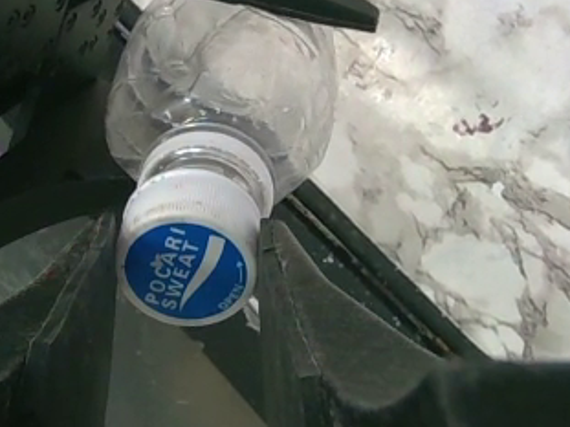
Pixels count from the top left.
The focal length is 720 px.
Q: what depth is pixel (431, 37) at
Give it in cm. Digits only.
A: 38.5
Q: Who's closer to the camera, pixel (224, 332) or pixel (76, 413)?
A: pixel (76, 413)
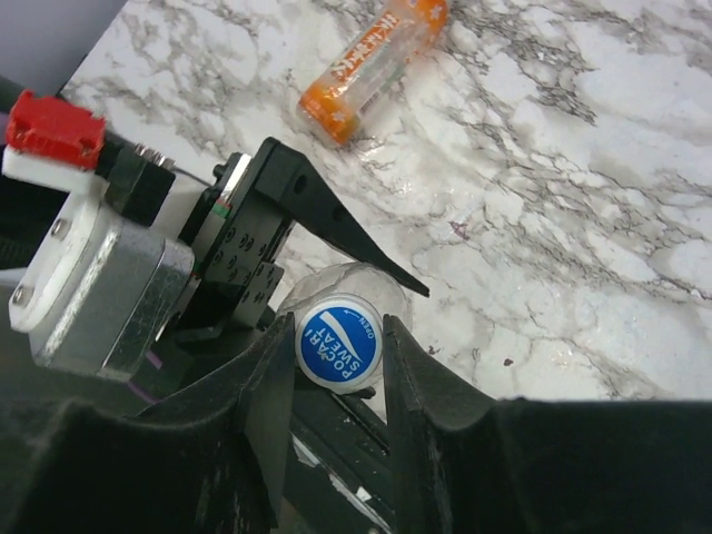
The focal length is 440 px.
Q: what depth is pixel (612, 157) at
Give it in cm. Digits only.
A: 43.5
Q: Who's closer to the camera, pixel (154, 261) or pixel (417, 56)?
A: pixel (154, 261)
